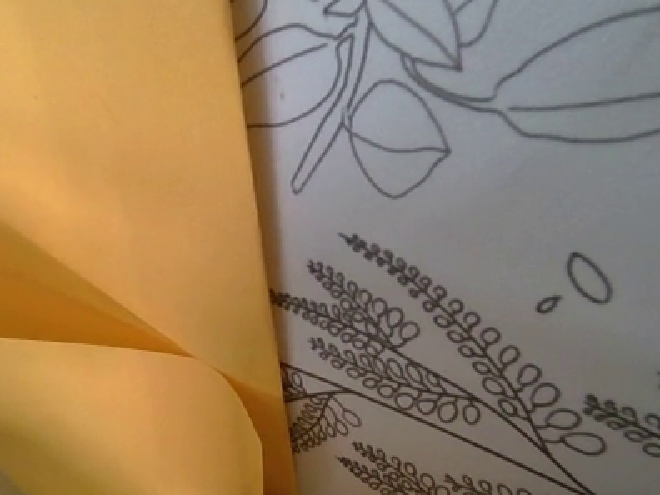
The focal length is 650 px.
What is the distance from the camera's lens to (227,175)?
0.222 ft

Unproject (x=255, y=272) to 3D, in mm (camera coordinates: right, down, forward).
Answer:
(-8, 3, 71)

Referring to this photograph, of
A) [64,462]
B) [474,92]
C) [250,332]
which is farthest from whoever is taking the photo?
[64,462]

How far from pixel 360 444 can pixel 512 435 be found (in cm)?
1.8

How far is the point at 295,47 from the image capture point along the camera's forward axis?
0.191ft

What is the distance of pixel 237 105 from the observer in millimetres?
64

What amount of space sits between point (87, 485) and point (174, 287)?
1.96 inches

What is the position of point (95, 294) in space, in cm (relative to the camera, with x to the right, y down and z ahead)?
(-3.2, 0.6, 8.6)

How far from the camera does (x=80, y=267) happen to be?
86mm

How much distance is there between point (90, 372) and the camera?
93 millimetres

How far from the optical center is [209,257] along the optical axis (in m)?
0.074

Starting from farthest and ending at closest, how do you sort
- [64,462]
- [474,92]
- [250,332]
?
[64,462], [250,332], [474,92]

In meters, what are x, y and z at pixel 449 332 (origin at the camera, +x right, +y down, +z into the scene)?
(0.011, 0.008, 0.061)

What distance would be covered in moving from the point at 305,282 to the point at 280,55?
0.023m

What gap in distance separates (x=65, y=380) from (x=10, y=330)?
1.4 centimetres

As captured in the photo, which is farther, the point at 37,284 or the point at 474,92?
the point at 37,284

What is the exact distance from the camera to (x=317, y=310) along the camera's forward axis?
0.225 feet

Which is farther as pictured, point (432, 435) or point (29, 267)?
point (29, 267)

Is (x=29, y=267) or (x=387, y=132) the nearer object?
(x=387, y=132)

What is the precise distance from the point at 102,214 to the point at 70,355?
1.05 inches

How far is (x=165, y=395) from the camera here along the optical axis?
0.087 meters

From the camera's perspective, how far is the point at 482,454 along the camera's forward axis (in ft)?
0.213
